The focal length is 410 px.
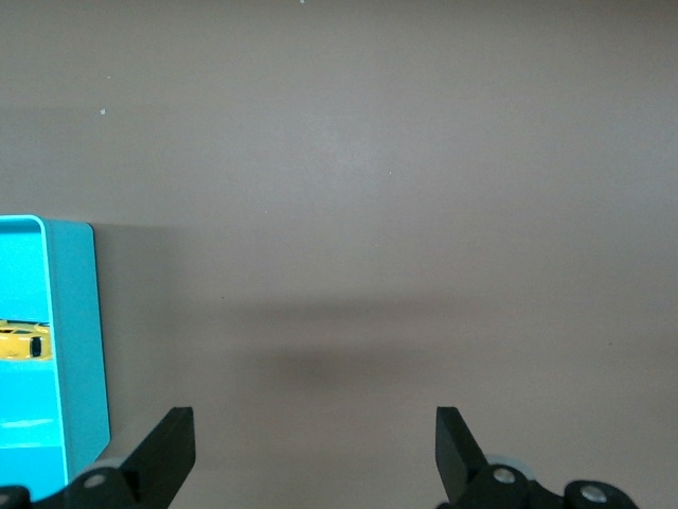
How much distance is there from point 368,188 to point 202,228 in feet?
0.71

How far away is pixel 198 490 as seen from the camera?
0.57m

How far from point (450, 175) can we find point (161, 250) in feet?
1.26

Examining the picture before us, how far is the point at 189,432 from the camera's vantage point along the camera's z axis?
145 mm

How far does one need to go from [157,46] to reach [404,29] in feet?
1.00

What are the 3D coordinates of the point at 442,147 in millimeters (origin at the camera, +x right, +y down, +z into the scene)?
(127, -141, 519)

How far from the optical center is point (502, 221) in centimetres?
53.1

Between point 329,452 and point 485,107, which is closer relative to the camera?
point 485,107

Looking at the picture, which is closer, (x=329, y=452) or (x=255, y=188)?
(x=255, y=188)

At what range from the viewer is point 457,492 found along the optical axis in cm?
12.0

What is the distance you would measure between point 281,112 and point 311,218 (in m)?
0.14

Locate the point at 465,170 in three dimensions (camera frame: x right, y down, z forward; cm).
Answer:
(15.7, -11.3, 52.3)

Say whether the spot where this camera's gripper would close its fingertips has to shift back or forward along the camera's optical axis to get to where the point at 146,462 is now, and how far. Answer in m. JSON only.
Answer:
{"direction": "back", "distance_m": 0.050}

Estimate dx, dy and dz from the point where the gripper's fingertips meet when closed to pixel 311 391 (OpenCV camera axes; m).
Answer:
(-0.031, 0.117, 0.390)

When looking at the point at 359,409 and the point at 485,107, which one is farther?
the point at 359,409

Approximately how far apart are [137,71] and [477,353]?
56.6 centimetres

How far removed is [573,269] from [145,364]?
1.914 feet

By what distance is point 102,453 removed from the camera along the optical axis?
1.839 feet

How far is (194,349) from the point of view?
0.55 m

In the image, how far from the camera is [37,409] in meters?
0.55

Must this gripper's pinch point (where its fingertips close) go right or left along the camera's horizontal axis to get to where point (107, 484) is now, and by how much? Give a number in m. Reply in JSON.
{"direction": "left", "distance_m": 0.049}

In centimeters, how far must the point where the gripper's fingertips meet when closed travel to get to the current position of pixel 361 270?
37.6

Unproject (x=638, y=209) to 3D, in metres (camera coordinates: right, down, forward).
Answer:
(0.387, -0.065, 0.532)

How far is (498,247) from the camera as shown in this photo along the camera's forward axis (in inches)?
21.05

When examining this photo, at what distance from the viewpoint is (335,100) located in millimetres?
510
